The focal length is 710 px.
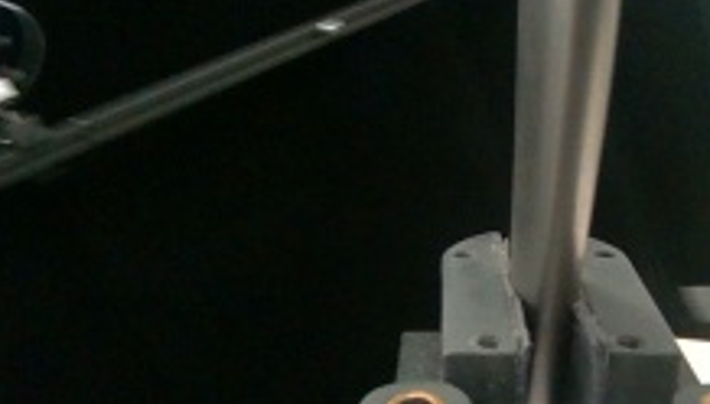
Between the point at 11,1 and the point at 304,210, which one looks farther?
the point at 304,210

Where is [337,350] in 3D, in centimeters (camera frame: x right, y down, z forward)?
(-3.1, 29.4, 140.6)

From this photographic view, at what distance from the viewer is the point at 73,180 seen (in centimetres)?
122.9

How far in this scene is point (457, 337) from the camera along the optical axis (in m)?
0.079

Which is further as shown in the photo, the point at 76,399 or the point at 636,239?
the point at 636,239

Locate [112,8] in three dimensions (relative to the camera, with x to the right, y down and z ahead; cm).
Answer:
(-38.9, -31.5, 126.3)

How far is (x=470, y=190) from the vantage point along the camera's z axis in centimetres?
155.5

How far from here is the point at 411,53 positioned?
1479 mm

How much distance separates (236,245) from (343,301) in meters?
0.237

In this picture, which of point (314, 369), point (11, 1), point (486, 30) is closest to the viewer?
point (11, 1)

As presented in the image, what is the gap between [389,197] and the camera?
1465 mm

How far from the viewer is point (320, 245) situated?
4.584ft

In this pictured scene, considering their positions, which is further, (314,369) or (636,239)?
(636,239)

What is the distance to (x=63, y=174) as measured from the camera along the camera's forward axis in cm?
122.2

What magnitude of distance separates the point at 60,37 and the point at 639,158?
1145mm

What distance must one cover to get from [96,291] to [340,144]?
1.662 feet

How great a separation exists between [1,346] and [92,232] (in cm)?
22.0

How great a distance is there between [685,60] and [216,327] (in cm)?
103.6

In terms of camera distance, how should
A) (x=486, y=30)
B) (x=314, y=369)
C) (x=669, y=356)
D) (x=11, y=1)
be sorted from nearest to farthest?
(x=669, y=356)
(x=11, y=1)
(x=314, y=369)
(x=486, y=30)

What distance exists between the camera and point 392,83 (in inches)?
57.59

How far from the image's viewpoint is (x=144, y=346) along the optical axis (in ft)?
4.150

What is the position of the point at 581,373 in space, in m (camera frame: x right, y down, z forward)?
(0.027, 0.020, 0.080)

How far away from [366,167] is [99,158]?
1.579 ft
